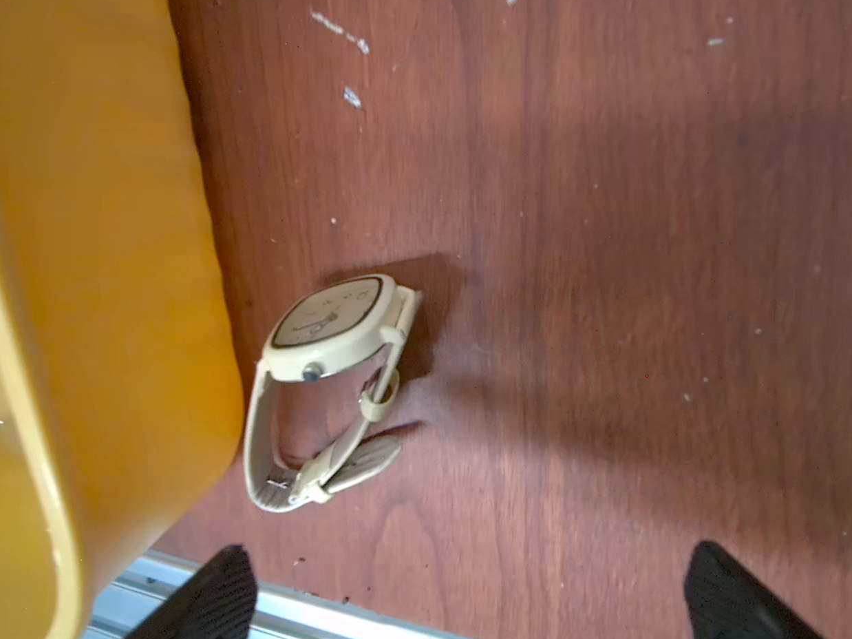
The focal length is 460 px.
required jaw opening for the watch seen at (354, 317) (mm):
36
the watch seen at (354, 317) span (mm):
60
